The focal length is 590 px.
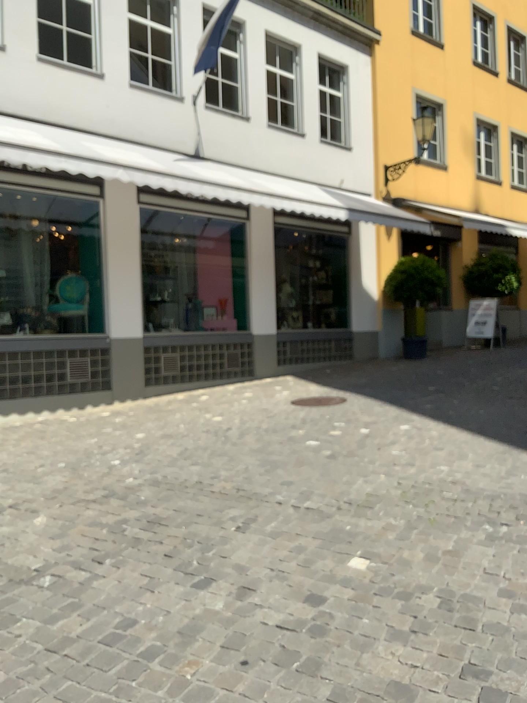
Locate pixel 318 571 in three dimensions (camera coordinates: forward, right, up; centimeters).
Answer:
(290, 27, -109)

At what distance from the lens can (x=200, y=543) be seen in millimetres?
3252

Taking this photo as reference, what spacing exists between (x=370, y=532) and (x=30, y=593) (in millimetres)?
1808

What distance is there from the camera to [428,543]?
3195 millimetres

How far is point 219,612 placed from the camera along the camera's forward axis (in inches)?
100.0

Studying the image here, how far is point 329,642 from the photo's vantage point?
2312mm

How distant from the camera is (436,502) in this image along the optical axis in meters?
3.84

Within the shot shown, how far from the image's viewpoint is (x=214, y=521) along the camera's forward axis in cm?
357

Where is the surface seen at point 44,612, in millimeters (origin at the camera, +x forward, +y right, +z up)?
(2570, -963, -1147)

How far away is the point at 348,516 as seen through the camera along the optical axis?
362cm

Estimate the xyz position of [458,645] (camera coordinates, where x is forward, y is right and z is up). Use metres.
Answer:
(2.28, 0.75, -1.14)

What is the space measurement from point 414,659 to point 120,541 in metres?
1.76

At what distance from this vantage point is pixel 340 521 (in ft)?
11.6

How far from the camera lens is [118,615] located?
2.54m
